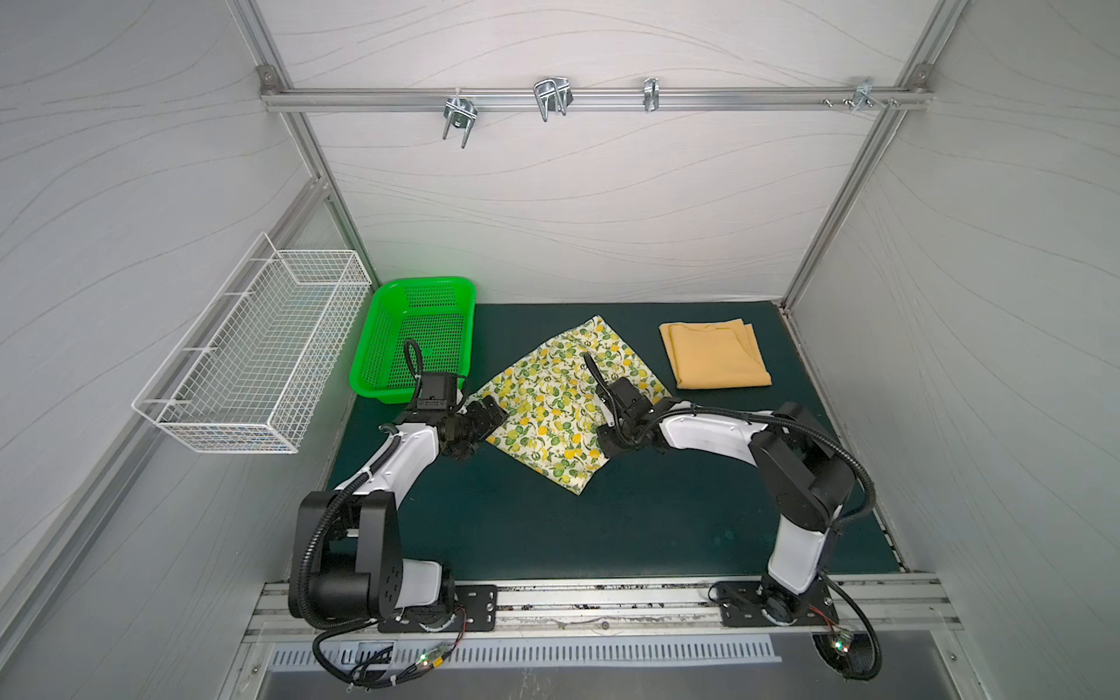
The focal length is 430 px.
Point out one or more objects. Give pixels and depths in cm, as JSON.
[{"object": "white slotted cable duct", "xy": [463, 650], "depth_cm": 71.5}, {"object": "white wire basket", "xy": [245, 375], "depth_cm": 69.0}]
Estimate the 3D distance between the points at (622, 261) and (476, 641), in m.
0.910
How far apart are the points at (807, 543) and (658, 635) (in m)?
0.331
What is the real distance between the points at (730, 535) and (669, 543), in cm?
12.4
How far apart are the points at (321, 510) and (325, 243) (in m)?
0.753
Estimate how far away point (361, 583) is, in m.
0.421
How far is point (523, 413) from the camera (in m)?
0.988
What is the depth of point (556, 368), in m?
1.069
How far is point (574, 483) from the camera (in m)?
0.872
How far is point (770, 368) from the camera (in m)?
1.092
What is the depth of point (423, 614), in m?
0.682
